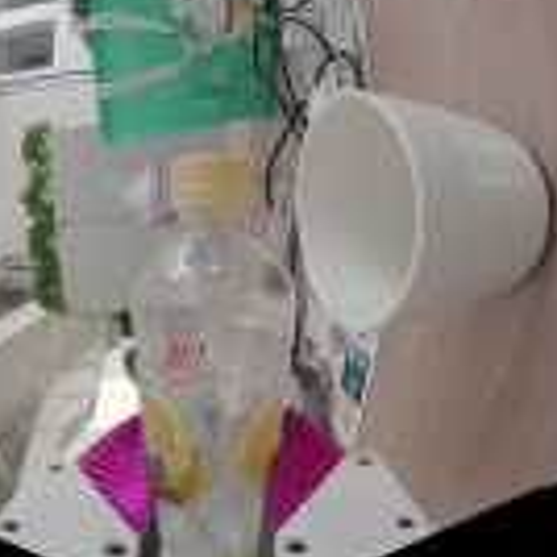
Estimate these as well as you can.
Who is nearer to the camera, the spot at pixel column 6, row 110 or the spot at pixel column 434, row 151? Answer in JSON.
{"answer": "spot at pixel column 434, row 151"}
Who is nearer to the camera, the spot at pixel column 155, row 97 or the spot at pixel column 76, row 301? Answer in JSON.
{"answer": "spot at pixel column 155, row 97"}
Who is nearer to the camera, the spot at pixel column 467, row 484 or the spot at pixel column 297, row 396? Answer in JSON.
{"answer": "spot at pixel column 467, row 484"}
